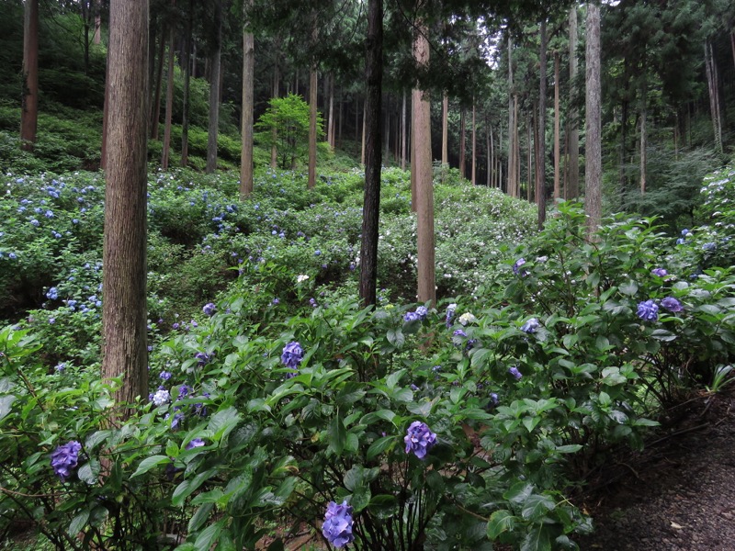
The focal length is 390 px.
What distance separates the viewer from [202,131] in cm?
1980

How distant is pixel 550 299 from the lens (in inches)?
94.8

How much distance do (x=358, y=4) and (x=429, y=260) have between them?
3.35 metres

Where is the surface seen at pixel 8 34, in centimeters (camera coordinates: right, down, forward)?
(-1602, -1077, 1723)

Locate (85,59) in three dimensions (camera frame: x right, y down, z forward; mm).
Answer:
(-12692, -9752, 17391)

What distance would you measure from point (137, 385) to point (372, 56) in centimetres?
310

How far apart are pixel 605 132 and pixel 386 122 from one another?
76.5 feet

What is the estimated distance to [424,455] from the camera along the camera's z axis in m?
1.03

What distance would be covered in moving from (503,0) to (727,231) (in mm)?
2725

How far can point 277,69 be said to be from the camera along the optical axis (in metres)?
21.6

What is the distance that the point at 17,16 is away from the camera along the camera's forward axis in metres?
17.6

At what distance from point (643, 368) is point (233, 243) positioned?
630 centimetres

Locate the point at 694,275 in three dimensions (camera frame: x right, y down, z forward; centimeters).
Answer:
(216, 0, 255)

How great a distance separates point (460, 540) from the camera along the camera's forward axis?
112 cm

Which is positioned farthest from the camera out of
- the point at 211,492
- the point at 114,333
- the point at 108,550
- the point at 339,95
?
the point at 339,95

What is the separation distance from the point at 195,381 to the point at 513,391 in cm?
135

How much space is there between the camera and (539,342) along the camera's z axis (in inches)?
62.2

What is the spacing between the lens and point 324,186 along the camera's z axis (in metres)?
13.9

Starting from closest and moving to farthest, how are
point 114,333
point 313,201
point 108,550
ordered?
point 108,550 < point 114,333 < point 313,201

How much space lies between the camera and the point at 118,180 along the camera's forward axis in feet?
9.88

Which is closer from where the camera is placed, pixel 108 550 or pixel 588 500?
pixel 108 550

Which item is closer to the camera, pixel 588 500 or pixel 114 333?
pixel 588 500

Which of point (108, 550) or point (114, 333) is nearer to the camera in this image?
point (108, 550)
